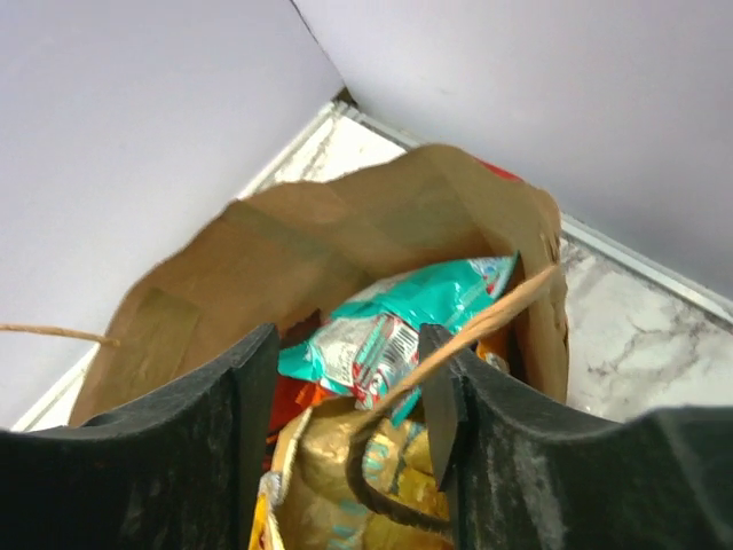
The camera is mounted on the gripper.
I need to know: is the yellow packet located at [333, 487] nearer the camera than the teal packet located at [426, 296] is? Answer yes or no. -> Yes
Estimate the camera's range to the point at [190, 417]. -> Judging by eye, the point at [190, 417] is 7.3 cm from the camera.
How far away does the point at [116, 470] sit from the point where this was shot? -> Looking through the camera, the point at [116, 470] is about 4.1 cm away.
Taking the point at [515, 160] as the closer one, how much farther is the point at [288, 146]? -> With the point at [515, 160] set to zero depth, the point at [288, 146] sits at 21.8 cm.
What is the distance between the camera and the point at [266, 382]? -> The depth of the point at [266, 382] is 9.5 cm.
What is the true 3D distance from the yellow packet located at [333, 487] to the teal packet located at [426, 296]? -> As the crow flies, the yellow packet located at [333, 487] to the teal packet located at [426, 296] is 12.3 cm.
